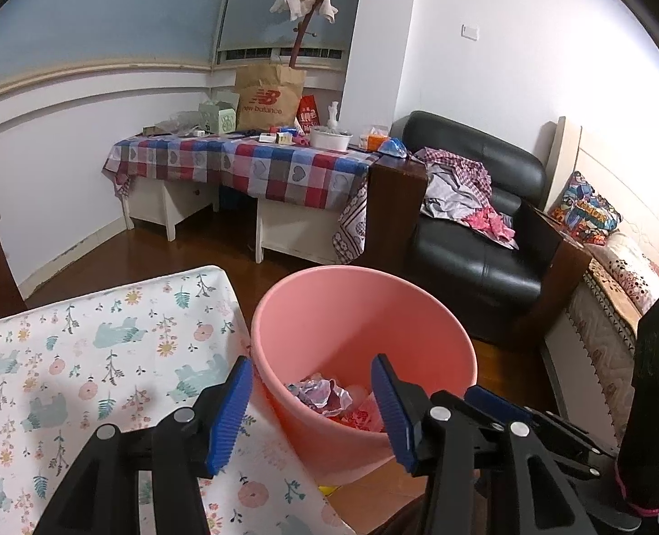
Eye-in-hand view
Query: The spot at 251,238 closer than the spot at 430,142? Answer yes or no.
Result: no
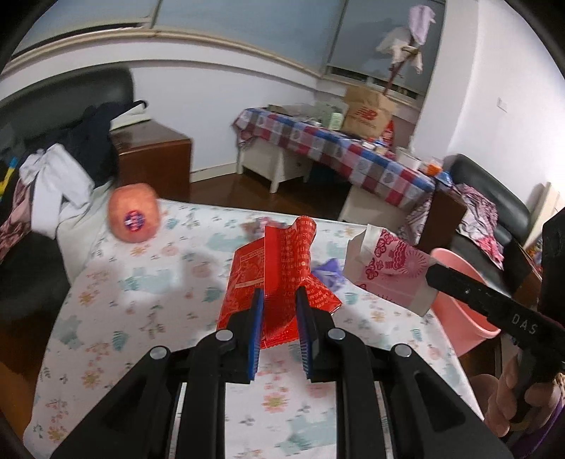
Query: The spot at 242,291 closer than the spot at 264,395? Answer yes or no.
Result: yes
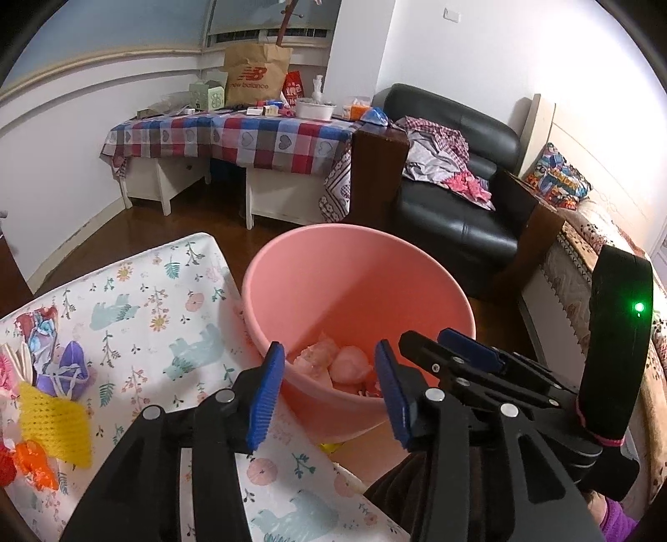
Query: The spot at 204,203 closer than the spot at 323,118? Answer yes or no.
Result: no
